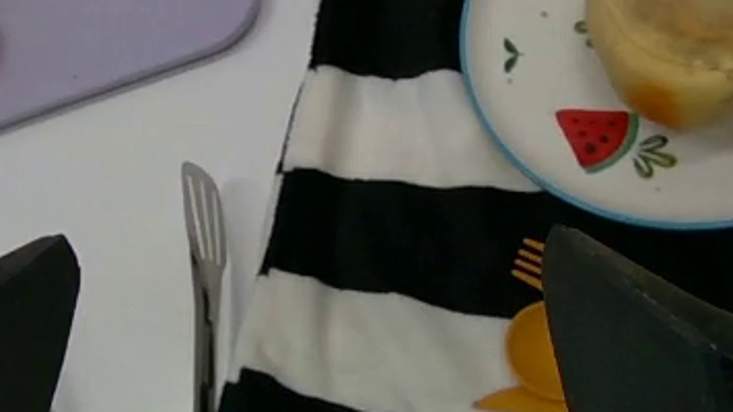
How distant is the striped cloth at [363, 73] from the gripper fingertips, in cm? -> 28.4 cm
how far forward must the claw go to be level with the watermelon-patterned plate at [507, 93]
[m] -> 0.190 m
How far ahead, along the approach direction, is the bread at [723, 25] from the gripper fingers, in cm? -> 16.2 cm
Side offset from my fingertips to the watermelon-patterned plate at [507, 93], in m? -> right: 0.089 m
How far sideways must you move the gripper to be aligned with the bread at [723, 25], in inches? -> right: 6.3 in
